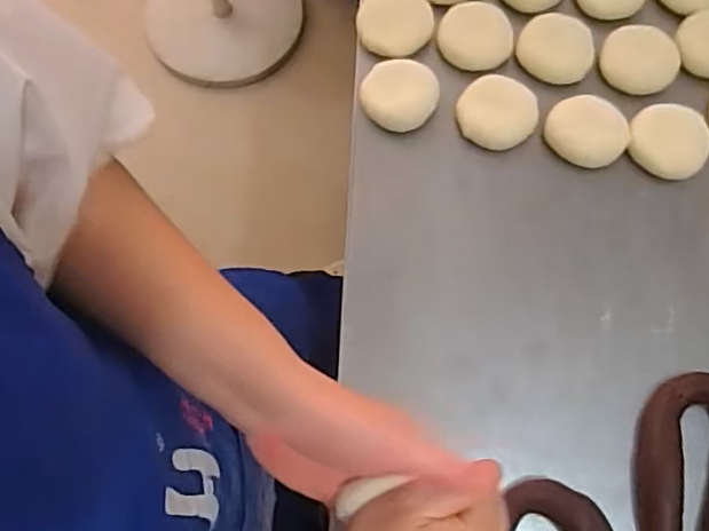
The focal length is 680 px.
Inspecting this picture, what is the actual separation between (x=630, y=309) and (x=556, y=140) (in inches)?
6.20

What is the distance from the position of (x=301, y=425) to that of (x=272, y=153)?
176.6cm

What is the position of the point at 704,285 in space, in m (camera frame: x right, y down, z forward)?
(0.290, 0.017, 0.566)

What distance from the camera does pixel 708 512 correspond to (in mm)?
504

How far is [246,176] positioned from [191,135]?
209 millimetres

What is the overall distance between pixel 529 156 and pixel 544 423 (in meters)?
0.231

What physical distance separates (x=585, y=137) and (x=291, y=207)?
1669 millimetres

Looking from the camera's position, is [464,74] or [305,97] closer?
[464,74]

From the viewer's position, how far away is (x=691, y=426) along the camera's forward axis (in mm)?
522

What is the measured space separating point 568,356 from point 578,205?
0.132 metres

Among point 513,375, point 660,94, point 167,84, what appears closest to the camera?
point 513,375

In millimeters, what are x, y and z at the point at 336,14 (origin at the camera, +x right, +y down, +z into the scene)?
(-45, -617, 1680)

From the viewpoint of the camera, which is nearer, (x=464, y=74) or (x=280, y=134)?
(x=464, y=74)

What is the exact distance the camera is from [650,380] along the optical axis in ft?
1.774

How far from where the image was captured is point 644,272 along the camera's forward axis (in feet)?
1.870

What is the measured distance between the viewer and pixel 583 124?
58.7 centimetres

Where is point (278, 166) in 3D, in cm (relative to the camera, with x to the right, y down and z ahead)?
(-23.2, -30.4, 210.3)

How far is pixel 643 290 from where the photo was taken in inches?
22.23

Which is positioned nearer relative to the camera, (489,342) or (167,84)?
(489,342)

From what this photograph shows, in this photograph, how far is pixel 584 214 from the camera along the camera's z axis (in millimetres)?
587

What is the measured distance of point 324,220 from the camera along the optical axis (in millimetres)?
2235

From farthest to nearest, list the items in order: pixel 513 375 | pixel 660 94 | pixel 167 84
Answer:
pixel 167 84
pixel 660 94
pixel 513 375

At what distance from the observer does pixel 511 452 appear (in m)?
0.538
